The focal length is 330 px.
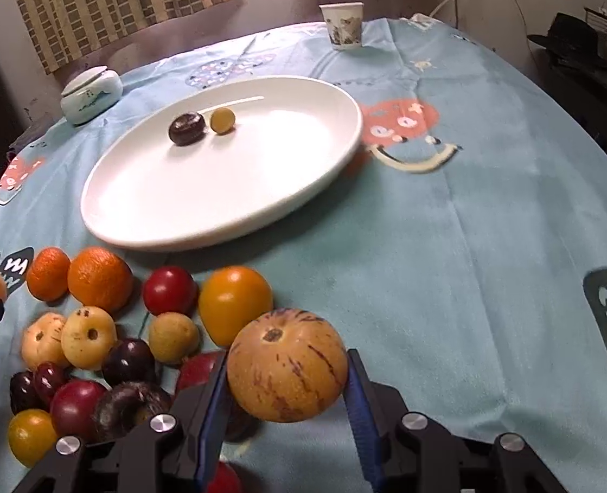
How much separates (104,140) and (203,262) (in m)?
0.352

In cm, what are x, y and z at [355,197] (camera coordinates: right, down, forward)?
(3.7, -3.5, 23.4)

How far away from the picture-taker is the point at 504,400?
12.0 centimetres

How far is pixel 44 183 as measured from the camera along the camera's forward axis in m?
0.378

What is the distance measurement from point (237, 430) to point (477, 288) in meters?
0.143

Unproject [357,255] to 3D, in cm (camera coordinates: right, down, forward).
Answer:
(3.2, 0.5, 19.8)

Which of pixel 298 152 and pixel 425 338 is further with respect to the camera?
pixel 298 152

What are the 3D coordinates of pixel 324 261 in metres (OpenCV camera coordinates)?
(0.012, 0.009, 0.199)

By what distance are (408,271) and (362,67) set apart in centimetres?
34.8

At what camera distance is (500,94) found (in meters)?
0.292

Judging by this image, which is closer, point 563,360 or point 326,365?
point 326,365

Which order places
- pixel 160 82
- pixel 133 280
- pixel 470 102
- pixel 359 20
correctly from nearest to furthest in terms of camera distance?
pixel 133 280 → pixel 470 102 → pixel 359 20 → pixel 160 82

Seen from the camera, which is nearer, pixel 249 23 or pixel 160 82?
pixel 160 82

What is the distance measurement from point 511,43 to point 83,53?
1642mm

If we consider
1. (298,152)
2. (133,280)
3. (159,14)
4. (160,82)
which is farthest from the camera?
(159,14)

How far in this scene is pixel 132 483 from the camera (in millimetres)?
47

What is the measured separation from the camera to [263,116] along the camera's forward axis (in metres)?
0.330

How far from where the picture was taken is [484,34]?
915mm

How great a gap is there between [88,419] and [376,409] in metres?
0.137

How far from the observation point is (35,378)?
14.1 cm

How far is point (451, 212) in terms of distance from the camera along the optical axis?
20.7 centimetres

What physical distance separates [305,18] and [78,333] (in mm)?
1209

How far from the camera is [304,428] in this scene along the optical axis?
5.28 inches
